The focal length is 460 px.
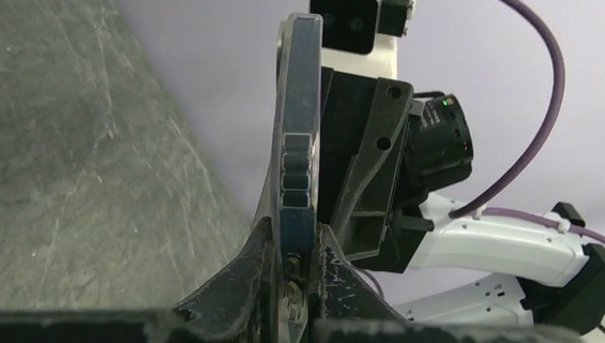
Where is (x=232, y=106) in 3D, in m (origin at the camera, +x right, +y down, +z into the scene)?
(-0.116, -0.109, 0.785)

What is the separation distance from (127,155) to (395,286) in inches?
20.68

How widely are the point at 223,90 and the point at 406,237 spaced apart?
490mm

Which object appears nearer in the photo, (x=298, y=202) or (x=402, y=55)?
(x=298, y=202)

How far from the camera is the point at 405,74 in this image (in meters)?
0.731

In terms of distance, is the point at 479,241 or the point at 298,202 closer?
the point at 298,202

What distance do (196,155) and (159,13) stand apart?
9.64 inches

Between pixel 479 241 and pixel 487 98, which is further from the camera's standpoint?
pixel 487 98

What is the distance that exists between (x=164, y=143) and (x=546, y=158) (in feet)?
1.980

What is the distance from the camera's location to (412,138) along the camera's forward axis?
0.342m

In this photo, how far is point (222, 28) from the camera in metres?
0.751

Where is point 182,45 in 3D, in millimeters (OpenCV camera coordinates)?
(-196, -207, 768)

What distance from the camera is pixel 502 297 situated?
1.613 ft

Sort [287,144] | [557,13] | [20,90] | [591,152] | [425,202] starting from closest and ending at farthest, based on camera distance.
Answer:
[287,144]
[425,202]
[20,90]
[557,13]
[591,152]

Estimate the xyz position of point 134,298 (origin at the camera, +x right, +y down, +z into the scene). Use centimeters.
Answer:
(-16.8, 12.7, 46.7)

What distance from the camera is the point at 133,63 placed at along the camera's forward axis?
678 mm

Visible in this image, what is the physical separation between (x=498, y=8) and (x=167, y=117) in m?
0.523

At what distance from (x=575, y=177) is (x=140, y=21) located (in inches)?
30.04

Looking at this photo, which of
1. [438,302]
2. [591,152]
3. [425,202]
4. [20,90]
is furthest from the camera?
[591,152]

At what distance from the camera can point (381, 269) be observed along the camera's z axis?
15.30 inches

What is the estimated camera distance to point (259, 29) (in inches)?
29.24

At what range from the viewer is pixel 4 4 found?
49.3cm

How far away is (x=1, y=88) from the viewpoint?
439 mm
